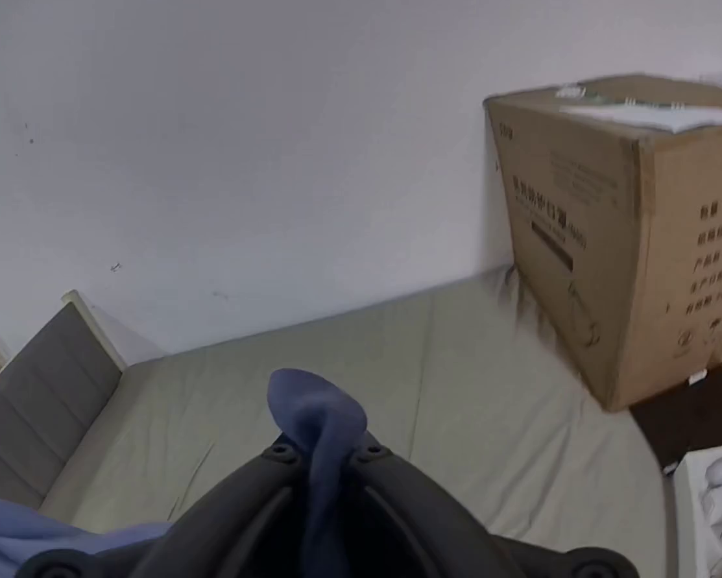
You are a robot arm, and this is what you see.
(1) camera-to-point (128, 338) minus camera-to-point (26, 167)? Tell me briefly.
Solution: Point (128, 338) sits 370 mm further back.
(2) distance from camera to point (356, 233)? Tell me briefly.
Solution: 1052 mm or so.
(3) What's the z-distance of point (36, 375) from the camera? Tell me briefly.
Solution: Roughly 850 mm from the viewpoint.
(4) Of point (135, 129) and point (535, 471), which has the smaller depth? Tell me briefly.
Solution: The nearer one is point (535, 471).
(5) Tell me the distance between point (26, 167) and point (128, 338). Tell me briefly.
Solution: Somewhere around 769 mm.
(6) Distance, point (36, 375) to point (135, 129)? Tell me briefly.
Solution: I get 851 mm.
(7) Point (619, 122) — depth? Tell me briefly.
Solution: It's about 405 mm away.
